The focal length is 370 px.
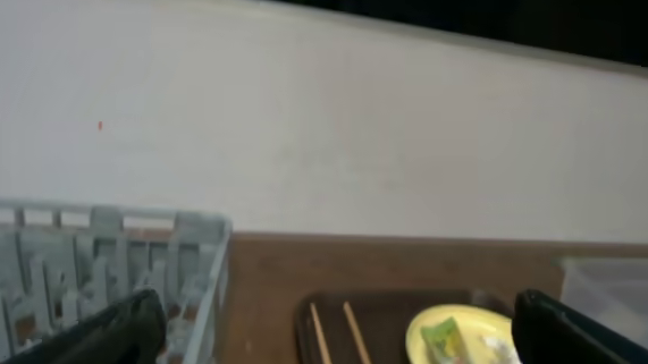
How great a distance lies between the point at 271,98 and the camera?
0.582 meters

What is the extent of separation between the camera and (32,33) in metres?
0.502

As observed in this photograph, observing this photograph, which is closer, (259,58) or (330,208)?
(259,58)

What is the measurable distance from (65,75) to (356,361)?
543mm

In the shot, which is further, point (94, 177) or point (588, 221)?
point (588, 221)

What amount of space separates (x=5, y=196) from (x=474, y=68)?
0.770 meters

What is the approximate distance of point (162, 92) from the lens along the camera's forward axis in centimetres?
55.3

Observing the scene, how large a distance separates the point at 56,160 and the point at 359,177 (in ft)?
1.548

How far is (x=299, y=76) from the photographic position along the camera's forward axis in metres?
0.579

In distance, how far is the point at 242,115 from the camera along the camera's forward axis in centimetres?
58.3

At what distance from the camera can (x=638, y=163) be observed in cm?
74.3

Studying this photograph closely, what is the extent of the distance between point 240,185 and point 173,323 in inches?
10.29

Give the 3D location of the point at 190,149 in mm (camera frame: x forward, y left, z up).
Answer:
(586, 211, 52)

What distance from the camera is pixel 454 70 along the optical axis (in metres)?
0.617

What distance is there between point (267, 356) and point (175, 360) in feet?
0.299

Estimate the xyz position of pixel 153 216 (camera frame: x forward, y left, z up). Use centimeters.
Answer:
(45.6, 20.8, -4.2)

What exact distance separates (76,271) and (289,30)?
43.0cm

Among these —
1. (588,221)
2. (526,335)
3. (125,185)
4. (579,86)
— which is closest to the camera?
(526,335)

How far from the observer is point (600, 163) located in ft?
2.384

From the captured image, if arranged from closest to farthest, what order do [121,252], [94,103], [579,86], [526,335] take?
[526,335] → [121,252] → [94,103] → [579,86]

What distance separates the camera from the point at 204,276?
0.479 meters

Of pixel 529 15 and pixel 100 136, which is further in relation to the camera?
pixel 529 15

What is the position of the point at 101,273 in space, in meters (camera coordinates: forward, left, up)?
(0.431, 0.258, -0.107)
